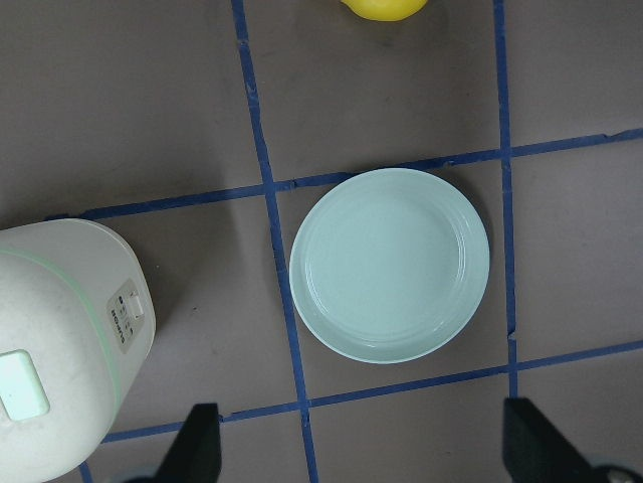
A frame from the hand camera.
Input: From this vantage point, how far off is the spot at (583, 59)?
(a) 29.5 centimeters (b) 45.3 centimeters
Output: b
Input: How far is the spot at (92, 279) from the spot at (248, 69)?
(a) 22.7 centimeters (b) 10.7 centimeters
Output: a
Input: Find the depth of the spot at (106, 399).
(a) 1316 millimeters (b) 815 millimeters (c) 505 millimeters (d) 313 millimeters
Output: d
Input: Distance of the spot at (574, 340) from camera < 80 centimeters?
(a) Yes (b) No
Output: a
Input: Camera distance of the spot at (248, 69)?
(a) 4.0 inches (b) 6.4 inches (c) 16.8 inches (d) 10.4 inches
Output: c
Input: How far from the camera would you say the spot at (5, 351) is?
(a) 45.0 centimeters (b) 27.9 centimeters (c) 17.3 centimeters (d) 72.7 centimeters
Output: b
